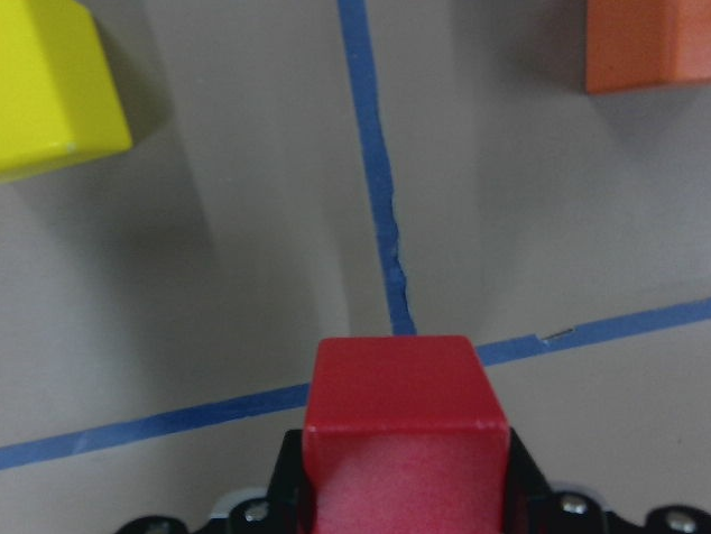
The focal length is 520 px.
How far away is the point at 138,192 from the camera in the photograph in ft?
0.64

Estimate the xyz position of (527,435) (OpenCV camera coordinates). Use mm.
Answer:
(76, 74, 229)

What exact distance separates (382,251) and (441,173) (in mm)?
38

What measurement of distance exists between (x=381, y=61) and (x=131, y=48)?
8.8cm

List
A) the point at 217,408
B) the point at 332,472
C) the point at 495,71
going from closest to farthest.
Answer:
the point at 332,472, the point at 495,71, the point at 217,408

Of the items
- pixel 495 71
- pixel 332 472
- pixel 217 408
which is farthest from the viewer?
pixel 217 408

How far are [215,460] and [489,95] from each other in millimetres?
185

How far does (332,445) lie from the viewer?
130 millimetres

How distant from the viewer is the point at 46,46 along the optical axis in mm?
140

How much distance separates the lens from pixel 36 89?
139mm

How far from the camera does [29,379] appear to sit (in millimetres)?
208

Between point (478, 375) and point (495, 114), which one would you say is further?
point (495, 114)

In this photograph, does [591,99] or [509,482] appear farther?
[591,99]

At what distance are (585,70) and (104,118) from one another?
171mm

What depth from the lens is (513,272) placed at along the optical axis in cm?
21.1

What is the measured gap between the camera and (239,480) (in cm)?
22.4

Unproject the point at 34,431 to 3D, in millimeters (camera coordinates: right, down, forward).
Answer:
(-132, 68, 213)

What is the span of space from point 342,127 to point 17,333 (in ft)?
0.49

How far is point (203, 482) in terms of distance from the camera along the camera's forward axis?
0.22 m

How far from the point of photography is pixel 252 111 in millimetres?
191

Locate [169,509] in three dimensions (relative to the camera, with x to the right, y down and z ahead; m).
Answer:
(-0.081, 0.106, 0.225)

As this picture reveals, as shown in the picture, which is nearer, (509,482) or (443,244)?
(509,482)

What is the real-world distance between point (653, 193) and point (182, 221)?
0.609 ft
